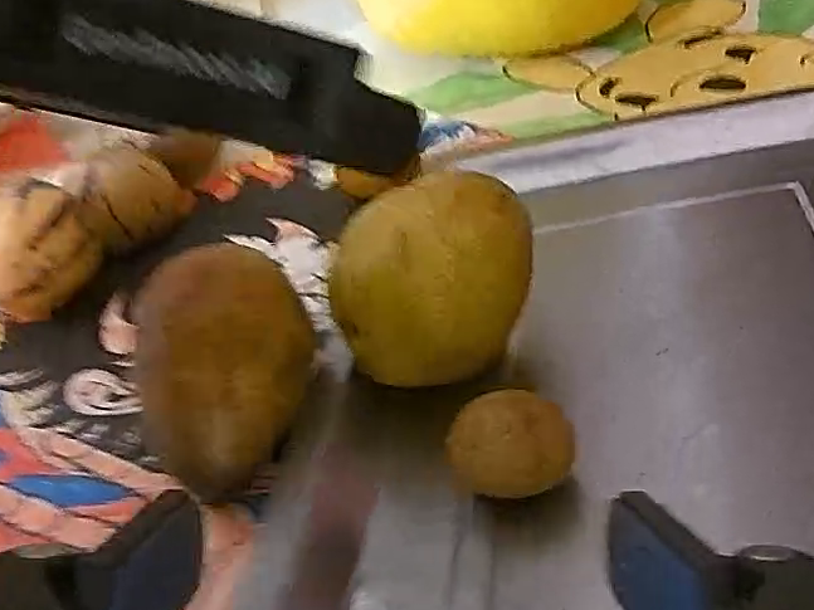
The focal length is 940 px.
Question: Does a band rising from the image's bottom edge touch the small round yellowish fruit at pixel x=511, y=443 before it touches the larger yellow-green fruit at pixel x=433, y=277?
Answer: yes

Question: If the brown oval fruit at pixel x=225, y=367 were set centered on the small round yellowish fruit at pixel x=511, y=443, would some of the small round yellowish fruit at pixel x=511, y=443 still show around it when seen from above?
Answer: no

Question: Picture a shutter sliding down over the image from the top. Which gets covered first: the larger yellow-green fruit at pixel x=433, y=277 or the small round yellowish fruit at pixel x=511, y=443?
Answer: the larger yellow-green fruit

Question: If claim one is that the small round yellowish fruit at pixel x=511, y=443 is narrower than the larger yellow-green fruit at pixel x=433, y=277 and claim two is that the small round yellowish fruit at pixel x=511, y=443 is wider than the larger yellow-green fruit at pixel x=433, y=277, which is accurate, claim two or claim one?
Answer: claim one

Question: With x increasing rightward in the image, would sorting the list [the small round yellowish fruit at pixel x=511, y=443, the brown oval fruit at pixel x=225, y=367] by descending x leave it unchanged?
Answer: yes

